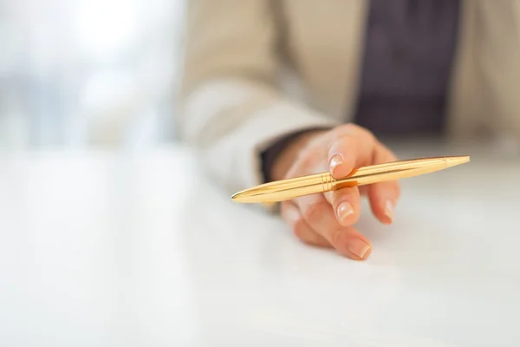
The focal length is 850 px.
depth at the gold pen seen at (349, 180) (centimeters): 47.8
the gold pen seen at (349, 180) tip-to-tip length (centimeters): 13.4
